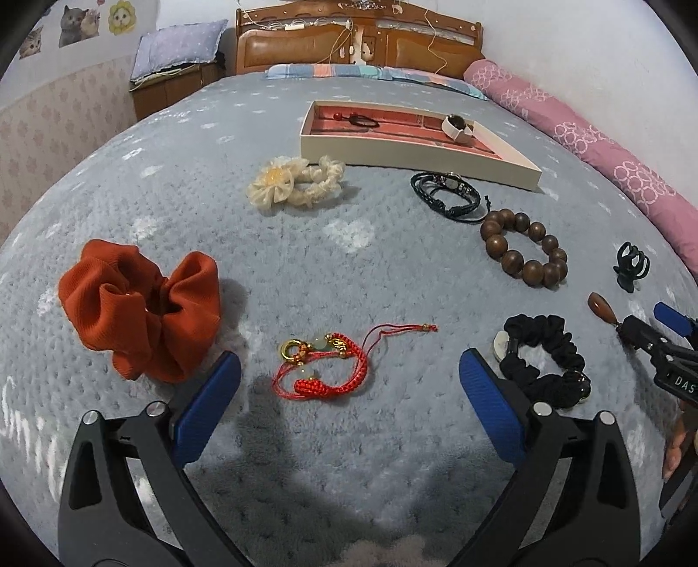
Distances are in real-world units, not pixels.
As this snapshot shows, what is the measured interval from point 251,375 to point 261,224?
0.409 feet

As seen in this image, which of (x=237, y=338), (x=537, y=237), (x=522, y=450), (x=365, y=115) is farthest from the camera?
(x=365, y=115)

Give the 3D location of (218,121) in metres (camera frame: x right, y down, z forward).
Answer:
(-0.269, -0.322, 0.441)

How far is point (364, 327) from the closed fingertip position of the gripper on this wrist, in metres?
0.02

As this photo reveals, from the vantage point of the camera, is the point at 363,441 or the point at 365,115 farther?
the point at 365,115

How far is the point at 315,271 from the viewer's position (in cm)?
17.5

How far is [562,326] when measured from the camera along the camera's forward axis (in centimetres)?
13.3

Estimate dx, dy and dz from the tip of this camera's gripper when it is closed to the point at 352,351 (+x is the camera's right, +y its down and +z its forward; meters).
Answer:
(0.002, 0.003, 0.004)

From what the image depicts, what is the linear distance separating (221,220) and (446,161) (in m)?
0.25

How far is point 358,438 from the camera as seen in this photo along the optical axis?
0.344ft

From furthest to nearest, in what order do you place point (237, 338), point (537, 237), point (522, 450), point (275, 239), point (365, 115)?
point (365, 115) > point (537, 237) > point (275, 239) > point (237, 338) > point (522, 450)

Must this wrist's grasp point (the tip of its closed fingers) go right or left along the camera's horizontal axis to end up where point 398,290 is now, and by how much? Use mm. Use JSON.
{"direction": "right", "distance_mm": 31}

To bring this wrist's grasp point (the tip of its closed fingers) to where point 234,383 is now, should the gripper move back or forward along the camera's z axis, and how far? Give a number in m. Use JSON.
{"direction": "back", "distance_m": 0.029}

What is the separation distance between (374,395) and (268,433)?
0.05 metres

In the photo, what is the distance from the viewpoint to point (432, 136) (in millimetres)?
406

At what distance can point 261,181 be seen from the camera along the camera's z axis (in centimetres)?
22.5

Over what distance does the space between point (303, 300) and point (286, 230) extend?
0.07 metres

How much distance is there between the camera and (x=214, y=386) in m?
0.08

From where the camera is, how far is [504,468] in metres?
0.09

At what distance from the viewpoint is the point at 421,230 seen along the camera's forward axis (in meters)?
0.21

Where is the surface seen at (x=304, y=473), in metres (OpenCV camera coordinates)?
(-0.019, 0.082, 0.090)

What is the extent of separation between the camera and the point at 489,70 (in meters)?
1.15

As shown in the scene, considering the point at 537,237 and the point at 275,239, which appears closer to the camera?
the point at 275,239

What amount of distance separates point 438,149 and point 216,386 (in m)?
0.30

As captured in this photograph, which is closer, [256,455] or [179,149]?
[256,455]

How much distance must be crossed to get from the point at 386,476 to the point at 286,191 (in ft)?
0.68

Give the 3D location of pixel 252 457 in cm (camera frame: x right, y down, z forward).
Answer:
(-4.2, 7.8, 9.3)
